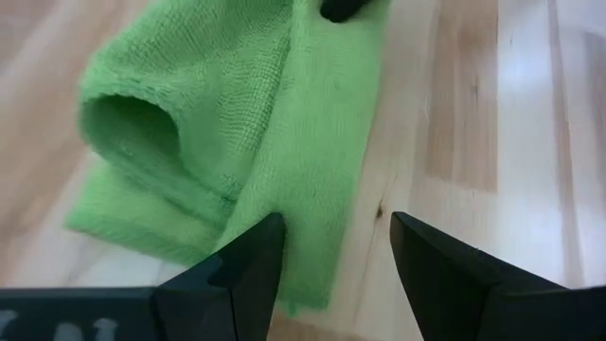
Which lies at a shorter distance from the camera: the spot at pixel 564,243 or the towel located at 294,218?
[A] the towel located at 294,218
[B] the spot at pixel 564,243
[A] the towel located at 294,218
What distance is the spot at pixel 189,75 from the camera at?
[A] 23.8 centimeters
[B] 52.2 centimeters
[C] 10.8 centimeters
[C] 10.8 centimeters
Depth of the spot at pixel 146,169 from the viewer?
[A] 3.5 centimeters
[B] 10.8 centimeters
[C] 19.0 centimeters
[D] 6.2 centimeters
[B] 10.8 centimeters
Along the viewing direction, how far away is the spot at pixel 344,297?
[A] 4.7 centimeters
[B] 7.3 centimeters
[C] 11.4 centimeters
[C] 11.4 centimeters
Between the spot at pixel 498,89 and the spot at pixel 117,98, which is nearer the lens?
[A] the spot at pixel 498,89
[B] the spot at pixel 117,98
[B] the spot at pixel 117,98
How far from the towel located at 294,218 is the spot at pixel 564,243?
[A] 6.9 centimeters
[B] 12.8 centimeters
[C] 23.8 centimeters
[B] 12.8 centimeters
